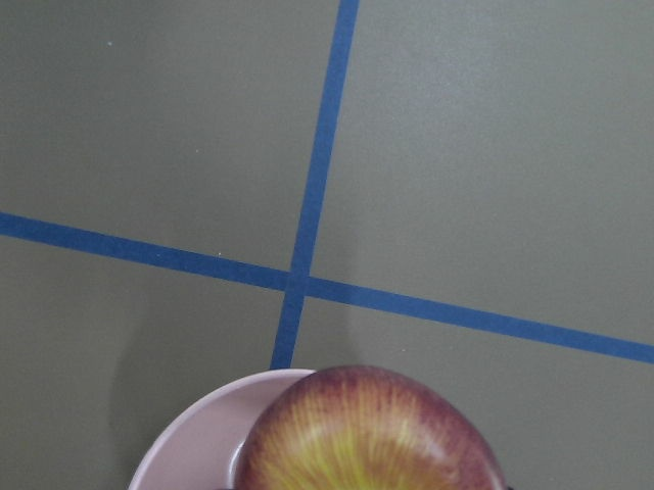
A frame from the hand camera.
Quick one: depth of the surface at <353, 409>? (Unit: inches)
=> That's 6.6 inches.
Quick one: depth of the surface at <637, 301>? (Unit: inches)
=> That's 10.4 inches.
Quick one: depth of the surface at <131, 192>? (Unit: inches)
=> That's 8.8 inches.
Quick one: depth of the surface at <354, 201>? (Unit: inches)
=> That's 9.5 inches.
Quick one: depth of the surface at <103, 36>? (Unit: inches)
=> That's 8.9 inches.
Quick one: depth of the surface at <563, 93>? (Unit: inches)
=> That's 10.4 inches.
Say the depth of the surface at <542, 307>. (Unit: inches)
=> It's about 10.0 inches away.
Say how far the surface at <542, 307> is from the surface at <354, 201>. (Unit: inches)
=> Just about 4.6 inches.
